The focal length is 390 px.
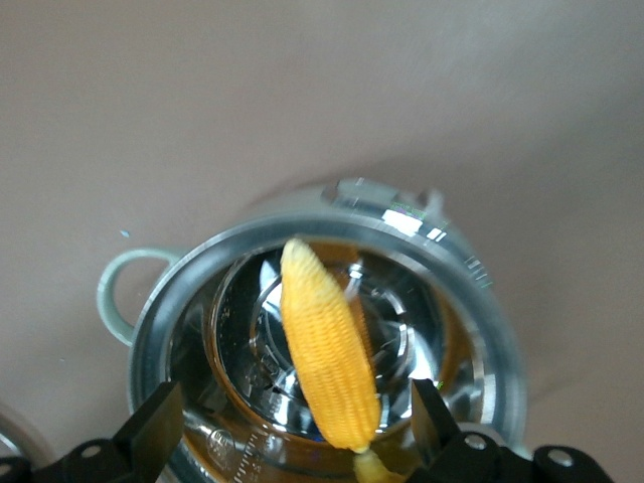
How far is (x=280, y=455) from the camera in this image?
0.985 feet

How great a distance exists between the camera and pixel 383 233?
19.6cm

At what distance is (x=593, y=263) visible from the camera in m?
0.316

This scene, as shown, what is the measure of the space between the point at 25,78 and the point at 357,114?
286 mm

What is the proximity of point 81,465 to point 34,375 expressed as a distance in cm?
40.7

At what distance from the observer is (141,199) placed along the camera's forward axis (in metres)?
0.347

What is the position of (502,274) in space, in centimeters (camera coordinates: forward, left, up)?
(32.5, -14.9, -2.6)

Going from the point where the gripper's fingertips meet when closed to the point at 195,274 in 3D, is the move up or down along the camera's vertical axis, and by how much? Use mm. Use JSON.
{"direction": "up", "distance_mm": 42}

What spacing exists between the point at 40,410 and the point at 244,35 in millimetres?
438

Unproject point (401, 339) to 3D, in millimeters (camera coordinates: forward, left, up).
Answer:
(283, -56, -70)

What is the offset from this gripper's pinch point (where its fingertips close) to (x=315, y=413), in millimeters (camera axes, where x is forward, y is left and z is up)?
(92, -5, -52)

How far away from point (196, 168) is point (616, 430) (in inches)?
17.29

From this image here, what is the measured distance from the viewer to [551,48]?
283mm

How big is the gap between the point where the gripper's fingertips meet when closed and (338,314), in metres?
0.070

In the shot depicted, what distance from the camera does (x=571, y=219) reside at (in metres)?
0.310

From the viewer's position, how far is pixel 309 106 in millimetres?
310

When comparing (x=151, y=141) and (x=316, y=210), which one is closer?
(x=316, y=210)

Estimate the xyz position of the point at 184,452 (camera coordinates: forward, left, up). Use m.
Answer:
(0.262, 0.095, -0.142)

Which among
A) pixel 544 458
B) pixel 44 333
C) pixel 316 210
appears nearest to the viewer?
pixel 544 458

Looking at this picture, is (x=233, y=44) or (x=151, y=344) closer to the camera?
(x=151, y=344)

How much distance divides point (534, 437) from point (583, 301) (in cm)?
13.6

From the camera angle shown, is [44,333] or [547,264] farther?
[44,333]

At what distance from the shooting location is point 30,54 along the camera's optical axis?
326mm

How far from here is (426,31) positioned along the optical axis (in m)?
0.289

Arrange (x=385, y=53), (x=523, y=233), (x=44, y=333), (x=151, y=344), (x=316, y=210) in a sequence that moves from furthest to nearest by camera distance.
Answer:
(x=44, y=333), (x=523, y=233), (x=385, y=53), (x=151, y=344), (x=316, y=210)

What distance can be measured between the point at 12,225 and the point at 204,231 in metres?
0.192

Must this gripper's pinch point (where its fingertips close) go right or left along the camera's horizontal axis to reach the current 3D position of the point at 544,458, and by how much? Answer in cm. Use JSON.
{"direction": "right", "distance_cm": 6.6}
